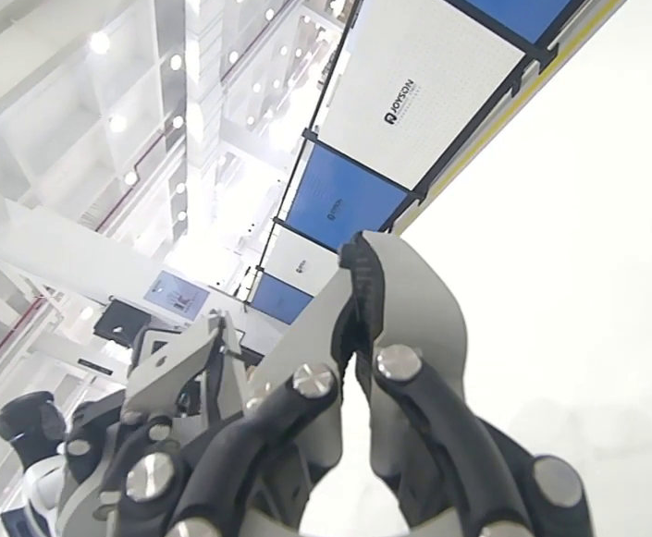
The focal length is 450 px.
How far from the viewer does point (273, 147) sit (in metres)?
7.631

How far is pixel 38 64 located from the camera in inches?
218.75

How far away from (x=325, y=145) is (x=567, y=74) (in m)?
2.886

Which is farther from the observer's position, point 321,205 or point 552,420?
point 321,205

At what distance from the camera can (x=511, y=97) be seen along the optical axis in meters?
2.347

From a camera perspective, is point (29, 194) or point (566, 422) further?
point (29, 194)

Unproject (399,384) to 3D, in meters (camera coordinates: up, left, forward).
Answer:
(-0.025, -0.017, 0.087)

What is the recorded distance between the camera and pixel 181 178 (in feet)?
25.874

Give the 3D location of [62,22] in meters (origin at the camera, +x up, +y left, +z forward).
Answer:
(3.196, 3.361, 5.735)

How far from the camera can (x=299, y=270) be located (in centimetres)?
472.0

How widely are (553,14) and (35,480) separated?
2938 mm

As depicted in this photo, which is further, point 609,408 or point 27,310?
point 27,310

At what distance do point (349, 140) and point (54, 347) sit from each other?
6280 mm

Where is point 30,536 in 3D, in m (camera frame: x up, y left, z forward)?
(-0.909, 0.987, 1.490)

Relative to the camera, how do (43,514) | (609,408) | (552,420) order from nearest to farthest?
(609,408)
(552,420)
(43,514)

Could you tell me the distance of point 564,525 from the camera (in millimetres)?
66

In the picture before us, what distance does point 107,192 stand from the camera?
7598 mm

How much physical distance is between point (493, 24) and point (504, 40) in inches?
4.07

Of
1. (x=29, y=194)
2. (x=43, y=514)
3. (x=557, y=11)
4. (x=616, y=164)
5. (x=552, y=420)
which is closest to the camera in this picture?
(x=552, y=420)

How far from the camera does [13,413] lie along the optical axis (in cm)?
163.1

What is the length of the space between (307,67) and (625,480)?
28.079 feet

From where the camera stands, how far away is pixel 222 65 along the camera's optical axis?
7688 millimetres

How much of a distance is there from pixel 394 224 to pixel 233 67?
568.1cm
